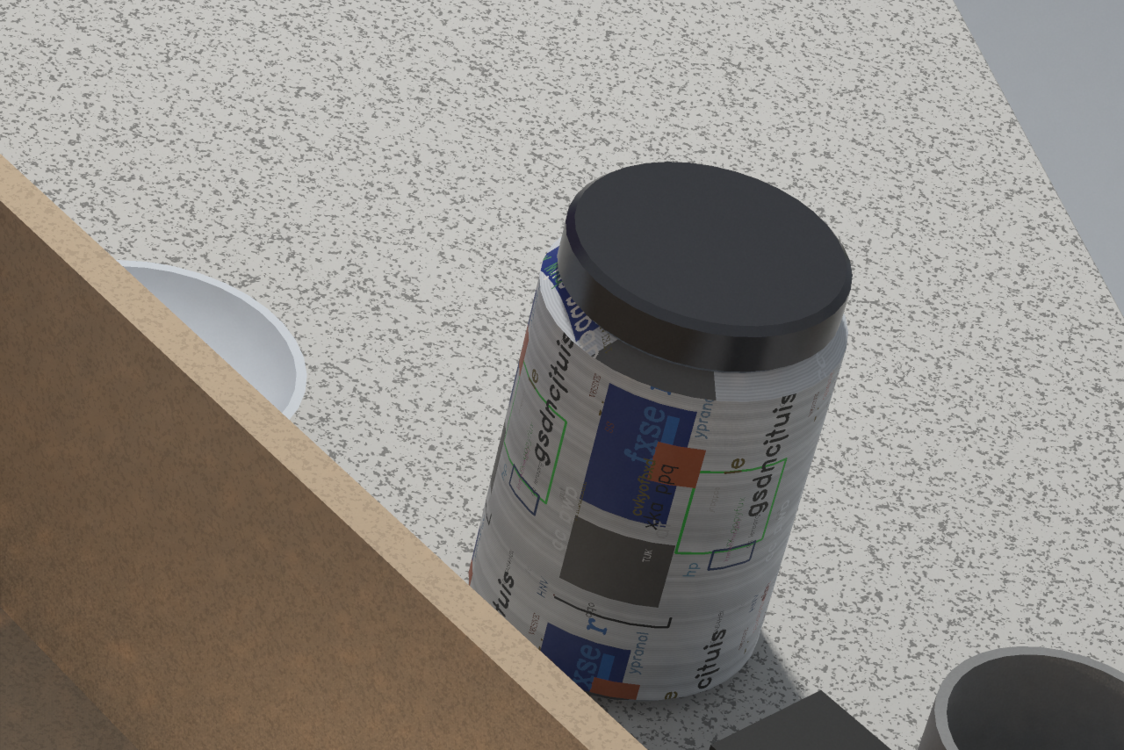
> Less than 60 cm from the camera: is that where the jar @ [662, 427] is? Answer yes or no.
No
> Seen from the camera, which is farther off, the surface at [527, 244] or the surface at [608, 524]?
The surface at [527, 244]
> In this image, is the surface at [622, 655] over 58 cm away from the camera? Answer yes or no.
Yes
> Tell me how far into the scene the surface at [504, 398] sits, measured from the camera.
109.9 cm
